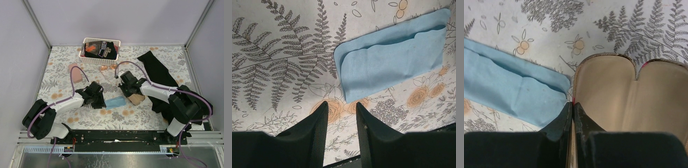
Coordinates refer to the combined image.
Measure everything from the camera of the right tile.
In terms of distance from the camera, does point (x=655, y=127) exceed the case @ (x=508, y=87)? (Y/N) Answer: N
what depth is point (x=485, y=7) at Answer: 15.6 centimeters
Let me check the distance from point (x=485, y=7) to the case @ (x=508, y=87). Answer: 8.9 centimeters
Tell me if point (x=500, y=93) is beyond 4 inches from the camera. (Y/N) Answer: Y
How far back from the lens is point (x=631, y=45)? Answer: 16.6 centimeters
